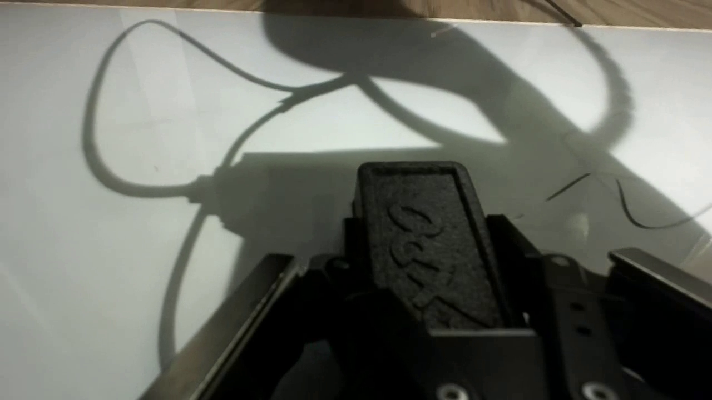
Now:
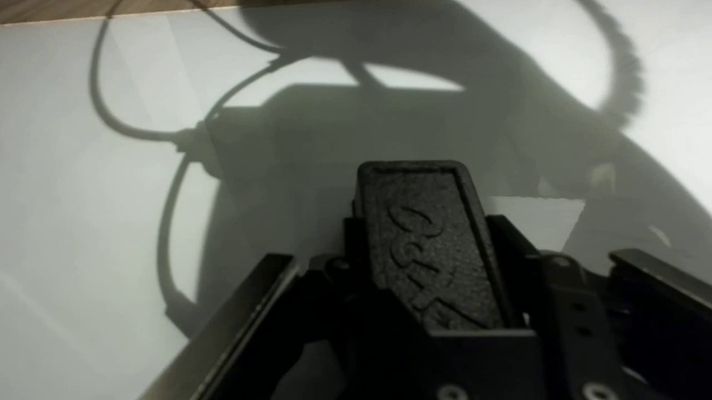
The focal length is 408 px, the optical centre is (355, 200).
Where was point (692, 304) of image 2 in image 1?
on the gripper
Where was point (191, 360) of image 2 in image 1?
on the gripper
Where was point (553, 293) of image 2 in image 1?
on the gripper
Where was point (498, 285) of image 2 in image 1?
on the gripper
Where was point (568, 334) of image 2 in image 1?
on the gripper
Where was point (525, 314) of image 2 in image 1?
on the gripper
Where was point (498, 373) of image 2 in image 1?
on the gripper
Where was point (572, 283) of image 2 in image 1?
on the gripper
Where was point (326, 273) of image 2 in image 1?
on the gripper
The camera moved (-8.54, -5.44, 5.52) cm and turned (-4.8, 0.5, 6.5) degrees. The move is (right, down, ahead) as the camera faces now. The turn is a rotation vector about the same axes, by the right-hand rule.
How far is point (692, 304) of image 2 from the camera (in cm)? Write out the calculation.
In image 1: it moves with the camera, so can't triangulate
Estimated depth ~ 10.3 cm
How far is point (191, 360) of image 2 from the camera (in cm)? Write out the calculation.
In image 1: it moves with the camera, so can't triangulate
Estimated depth ~ 8.5 cm
